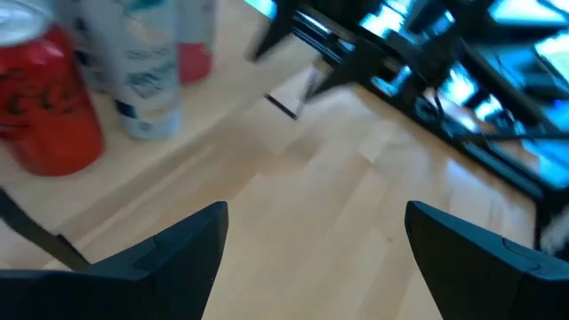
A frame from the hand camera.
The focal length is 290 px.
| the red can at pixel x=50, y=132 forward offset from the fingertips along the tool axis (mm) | 93 |
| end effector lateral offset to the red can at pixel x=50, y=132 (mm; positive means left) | 173 |
